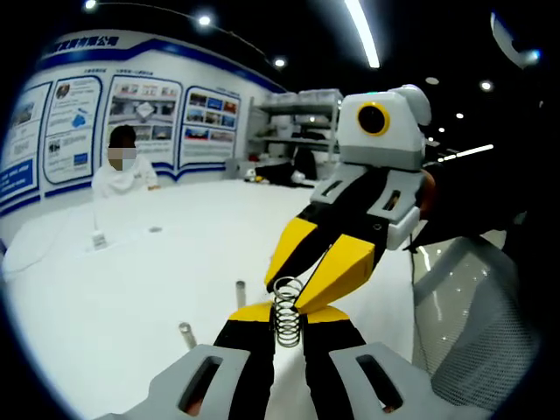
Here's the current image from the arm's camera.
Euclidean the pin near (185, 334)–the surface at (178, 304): 11.2 centimeters.
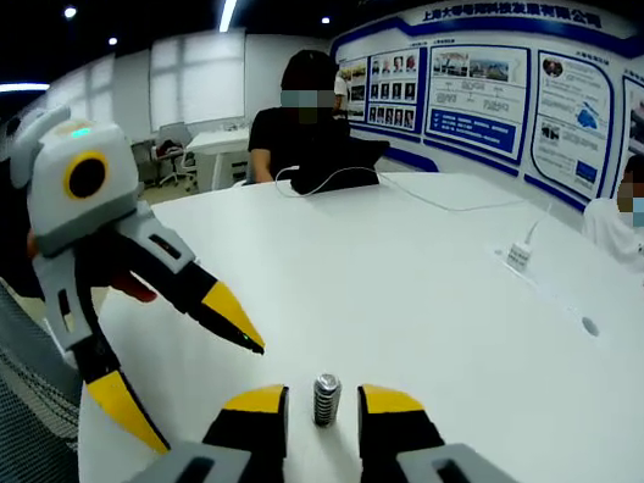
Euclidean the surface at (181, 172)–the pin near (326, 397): 432.5 centimeters.
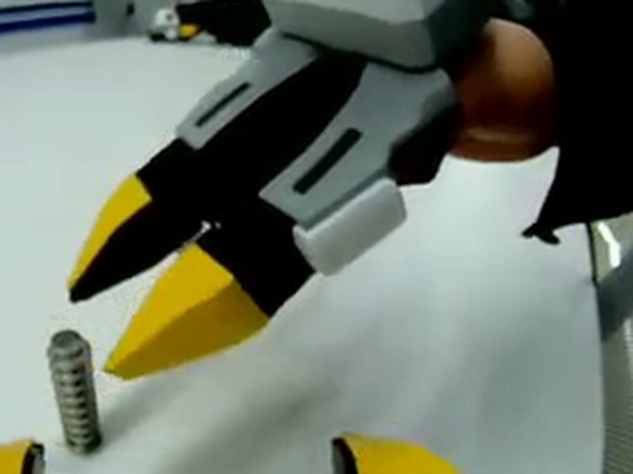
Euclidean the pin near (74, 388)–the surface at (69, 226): 19.3 centimeters.
